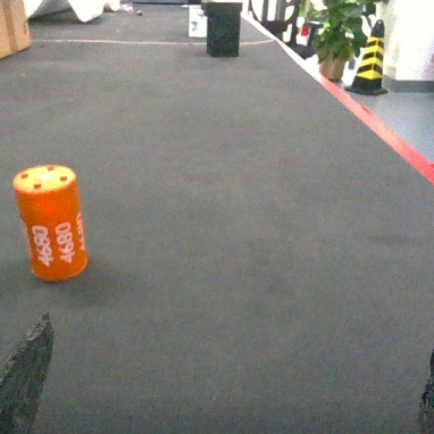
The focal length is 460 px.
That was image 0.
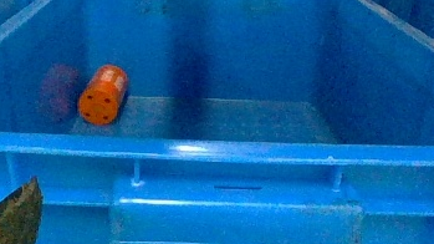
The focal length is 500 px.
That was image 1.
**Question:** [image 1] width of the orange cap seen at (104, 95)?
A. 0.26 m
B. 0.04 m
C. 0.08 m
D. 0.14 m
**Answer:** B.

